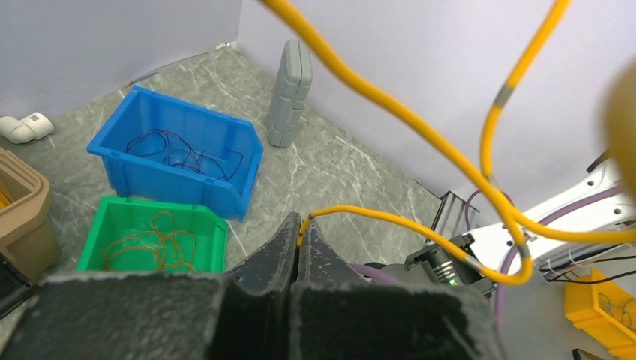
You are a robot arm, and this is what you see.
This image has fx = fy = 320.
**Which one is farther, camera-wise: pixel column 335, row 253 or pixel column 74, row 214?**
pixel column 74, row 214

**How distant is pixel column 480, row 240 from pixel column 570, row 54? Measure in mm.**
432

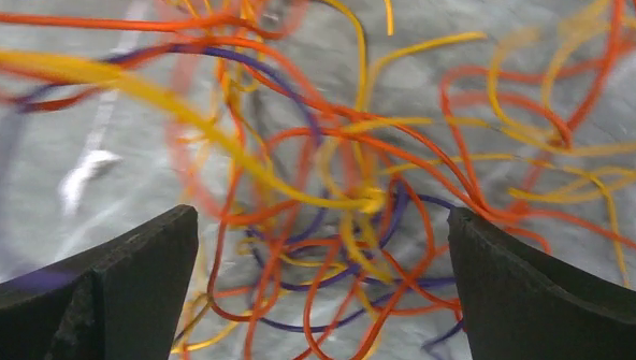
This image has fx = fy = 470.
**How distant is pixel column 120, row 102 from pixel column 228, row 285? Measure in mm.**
78

